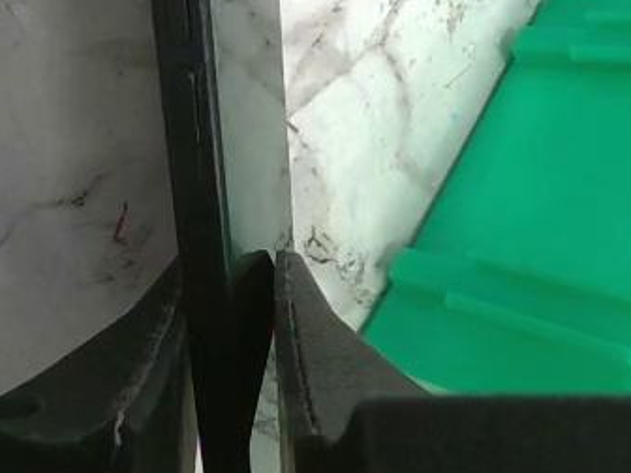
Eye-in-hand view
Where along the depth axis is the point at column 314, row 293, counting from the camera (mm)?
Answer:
117 mm
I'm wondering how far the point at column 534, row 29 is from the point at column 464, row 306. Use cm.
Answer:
10.2 cm
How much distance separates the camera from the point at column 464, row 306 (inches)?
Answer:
7.6 in
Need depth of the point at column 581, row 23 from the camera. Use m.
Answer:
0.236 m
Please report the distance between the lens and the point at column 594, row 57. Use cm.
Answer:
22.1 cm
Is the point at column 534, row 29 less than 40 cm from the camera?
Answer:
Yes
